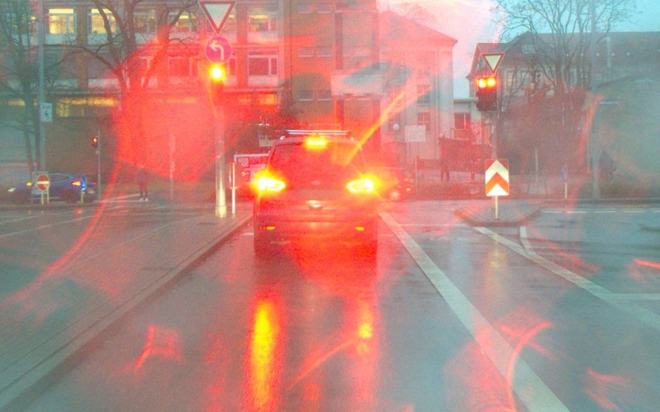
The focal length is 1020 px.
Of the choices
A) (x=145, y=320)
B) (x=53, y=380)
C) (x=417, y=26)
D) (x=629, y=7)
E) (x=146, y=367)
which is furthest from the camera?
(x=417, y=26)

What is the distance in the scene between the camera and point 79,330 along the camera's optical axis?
8112 millimetres

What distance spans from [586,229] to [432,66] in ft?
19.5

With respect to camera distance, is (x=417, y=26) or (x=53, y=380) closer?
(x=53, y=380)

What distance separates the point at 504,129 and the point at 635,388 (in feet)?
23.1

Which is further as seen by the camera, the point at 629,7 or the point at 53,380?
the point at 629,7

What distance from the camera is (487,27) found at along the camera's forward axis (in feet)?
71.8

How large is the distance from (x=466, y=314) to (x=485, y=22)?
722 cm

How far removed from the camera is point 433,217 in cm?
2227

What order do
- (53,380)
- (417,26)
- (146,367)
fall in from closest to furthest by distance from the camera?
1. (53,380)
2. (146,367)
3. (417,26)

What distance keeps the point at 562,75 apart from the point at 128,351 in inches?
621

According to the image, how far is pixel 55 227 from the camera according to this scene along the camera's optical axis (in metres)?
38.5

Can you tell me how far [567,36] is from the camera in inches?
850

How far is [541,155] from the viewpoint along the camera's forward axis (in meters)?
22.0

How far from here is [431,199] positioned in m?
22.3

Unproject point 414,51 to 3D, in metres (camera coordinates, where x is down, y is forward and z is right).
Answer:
(-3.23, 22.18, 1.85)

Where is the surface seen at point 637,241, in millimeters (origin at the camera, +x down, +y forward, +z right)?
(720, 21574, 6573)

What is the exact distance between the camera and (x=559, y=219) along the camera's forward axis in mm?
21897

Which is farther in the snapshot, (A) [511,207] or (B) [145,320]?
(A) [511,207]

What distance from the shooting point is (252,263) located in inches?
568

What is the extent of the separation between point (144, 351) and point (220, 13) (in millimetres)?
15184

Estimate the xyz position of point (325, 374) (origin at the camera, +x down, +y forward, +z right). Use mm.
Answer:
(2254, 14402, -64)

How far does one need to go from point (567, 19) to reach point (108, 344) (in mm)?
15963
